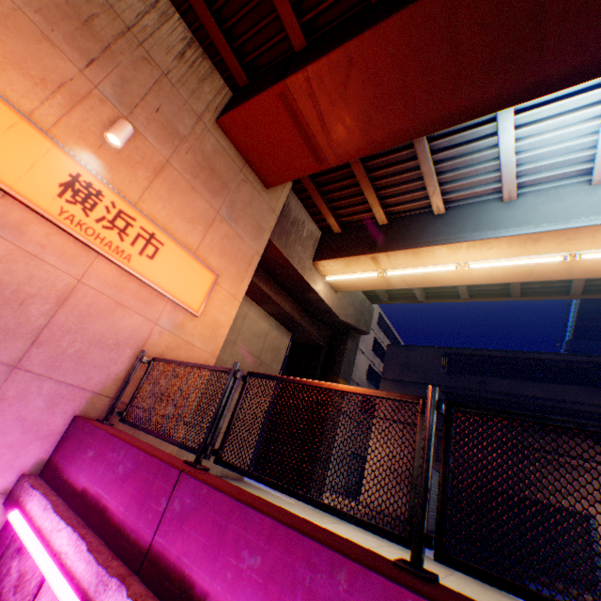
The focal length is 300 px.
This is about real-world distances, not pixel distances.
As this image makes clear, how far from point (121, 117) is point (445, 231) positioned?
8258 mm

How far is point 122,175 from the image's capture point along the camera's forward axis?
216 inches

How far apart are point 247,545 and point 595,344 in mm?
51625

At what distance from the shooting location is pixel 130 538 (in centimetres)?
295

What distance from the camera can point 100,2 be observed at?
5277mm

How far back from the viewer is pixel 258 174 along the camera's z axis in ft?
27.1

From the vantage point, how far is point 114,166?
5.38 meters

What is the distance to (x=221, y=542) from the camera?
2.46 m

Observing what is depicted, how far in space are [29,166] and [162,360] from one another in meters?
3.51

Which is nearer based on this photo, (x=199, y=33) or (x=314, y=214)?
(x=199, y=33)

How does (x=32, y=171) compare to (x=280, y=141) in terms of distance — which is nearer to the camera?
(x=32, y=171)

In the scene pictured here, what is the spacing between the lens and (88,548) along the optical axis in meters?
2.88

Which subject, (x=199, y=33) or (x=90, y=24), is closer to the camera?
(x=90, y=24)

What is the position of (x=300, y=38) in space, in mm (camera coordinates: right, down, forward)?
(10, -5531, 6355)

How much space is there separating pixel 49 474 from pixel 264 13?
9.42 metres

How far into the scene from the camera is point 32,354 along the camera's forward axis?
4.40m

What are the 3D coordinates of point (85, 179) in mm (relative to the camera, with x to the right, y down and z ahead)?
(-3526, -1983, 4938)

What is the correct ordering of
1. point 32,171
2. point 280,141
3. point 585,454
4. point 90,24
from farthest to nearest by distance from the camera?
point 585,454, point 280,141, point 90,24, point 32,171

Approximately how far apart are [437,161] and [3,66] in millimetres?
8846

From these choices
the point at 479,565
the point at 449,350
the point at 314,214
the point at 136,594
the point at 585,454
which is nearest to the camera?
the point at 479,565

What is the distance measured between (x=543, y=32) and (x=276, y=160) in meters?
5.31

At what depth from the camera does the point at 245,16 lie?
6.65 m

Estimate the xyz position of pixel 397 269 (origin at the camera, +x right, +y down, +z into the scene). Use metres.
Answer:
(3.25, -1.05, 10.04)
